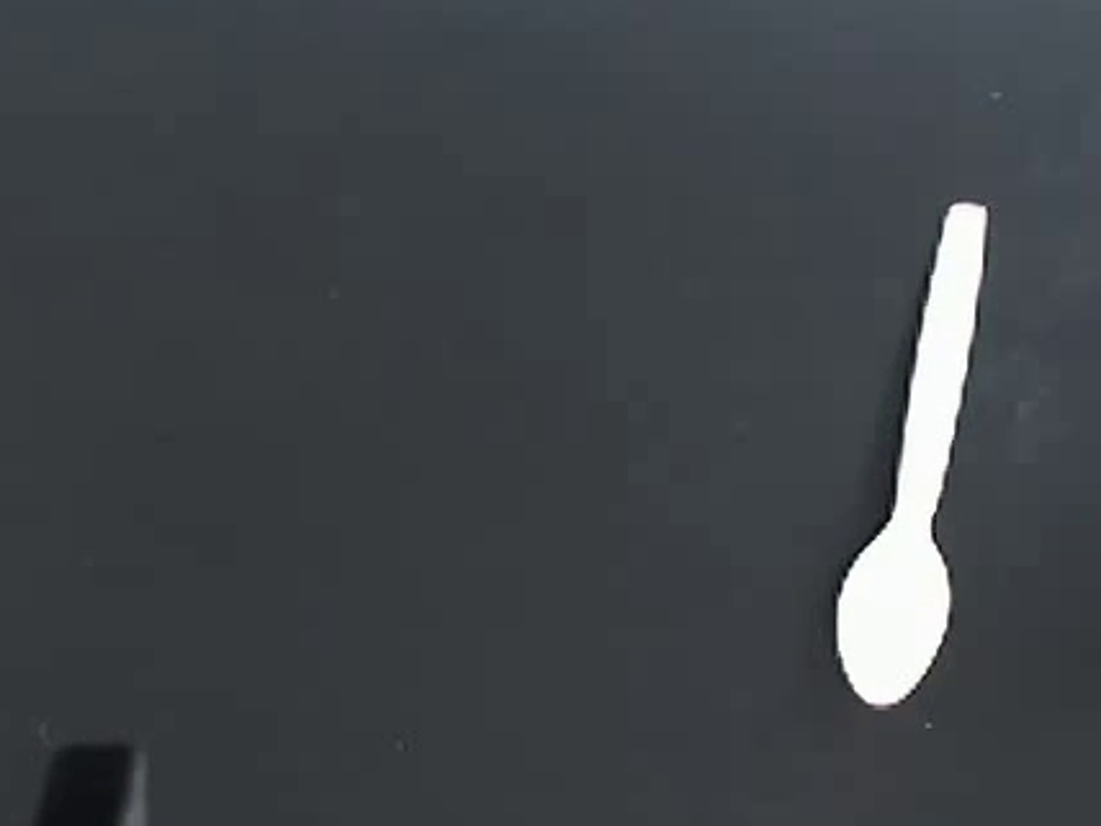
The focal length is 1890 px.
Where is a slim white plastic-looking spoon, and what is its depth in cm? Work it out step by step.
Pixel: (899, 577)
Edge pixels: (876, 706), (960, 203)
Span in the image = √((960 − 876)² + (706 − 203)²) = 510 px
True span ≈ 15.0 cm
Depth = focal length × true span / span in the image = 1890 × 15.0 / 510 = 55.6 cm
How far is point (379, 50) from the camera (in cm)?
49.8
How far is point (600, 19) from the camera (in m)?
0.493
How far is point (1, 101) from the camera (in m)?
0.509
